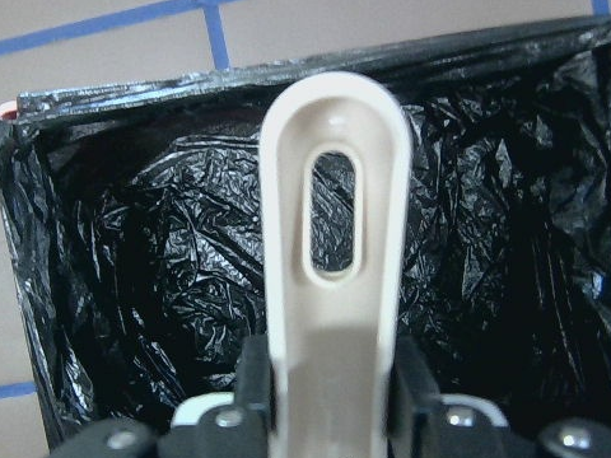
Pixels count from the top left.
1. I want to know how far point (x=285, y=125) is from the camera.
12.6 cm
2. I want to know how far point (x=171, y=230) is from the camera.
38.0 cm
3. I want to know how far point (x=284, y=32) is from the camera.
37.7 cm
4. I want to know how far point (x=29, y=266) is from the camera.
29.8 cm
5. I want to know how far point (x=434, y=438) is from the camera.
10.2 cm
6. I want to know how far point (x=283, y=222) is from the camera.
13.5 cm
